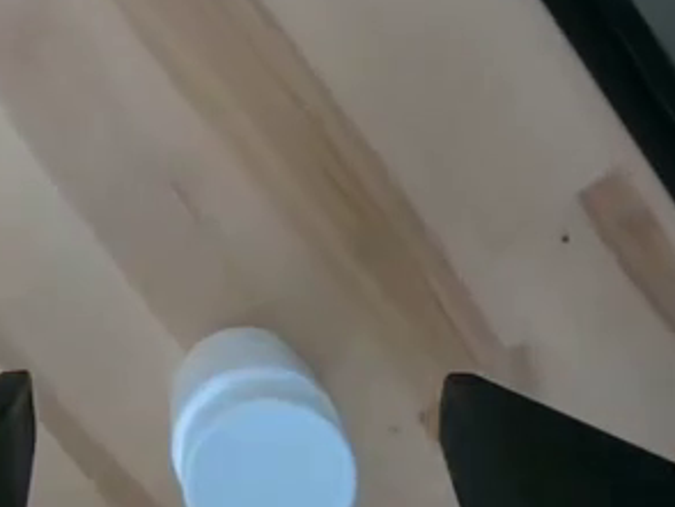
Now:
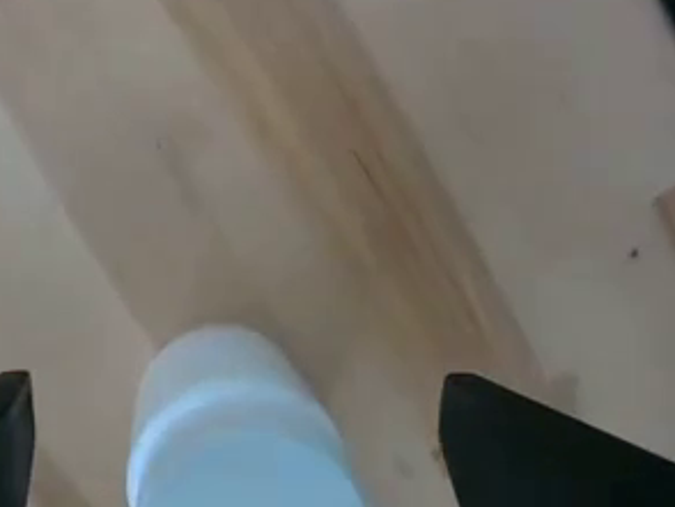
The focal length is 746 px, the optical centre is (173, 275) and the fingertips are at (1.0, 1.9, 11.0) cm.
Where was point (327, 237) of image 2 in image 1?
[313, 246]
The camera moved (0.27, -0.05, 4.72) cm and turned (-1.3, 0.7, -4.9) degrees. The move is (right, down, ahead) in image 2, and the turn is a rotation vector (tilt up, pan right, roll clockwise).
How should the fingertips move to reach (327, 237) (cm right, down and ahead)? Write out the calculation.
Same point in image 1: (313, 246)
Lens distortion: small
Corrected for the turn = (313, 246) rotated by (1.3, -0.7, 4.9) degrees = (306, 241)
Disparity in x = 306 - 327 = -21 px
Pixels from centre = 306 - 173 = 133 px
Depth = (focal length * move right - pixels from centre * move ahead) / disparity = (746 * 0.27 - 133 * 4.72) / (-21) = (201.42 - 627.76) / (-21) = -426.34 / (-21) = 20.3 cm
Right of the camera = (x - centre x) * depth / focal length = (327 - 173) * 20.3 / 746 = 4.2 cm
Down from the camera = (y - centre y) * depth / focal length = (237 - 275) * 20.3 / 746 = -1.0 cm
From the fingertips = (right, down, depth) - fingertips = (4.2, -1.0, 20.3) - (1.0, 1.9, 11.0) = (3.2, -2.9, 9.3) cm
Between the fingers? no
